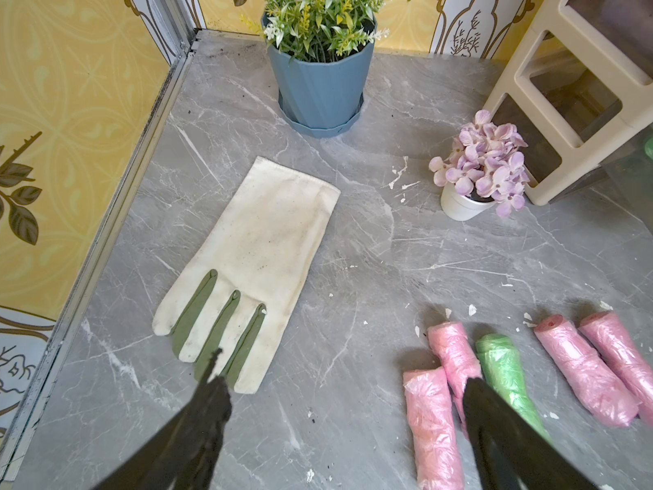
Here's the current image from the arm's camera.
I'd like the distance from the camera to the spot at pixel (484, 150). Measured from the camera, the spot at pixel (484, 150) is 28.1 cm away.
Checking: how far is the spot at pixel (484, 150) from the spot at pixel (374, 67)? The Euclidean distance from the spot at pixel (484, 150) to the spot at pixel (374, 67) measures 28.5 cm.
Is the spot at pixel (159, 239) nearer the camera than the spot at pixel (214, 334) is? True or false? False
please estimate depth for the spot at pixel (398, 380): The depth at the spot at pixel (398, 380) is 29.4 cm.
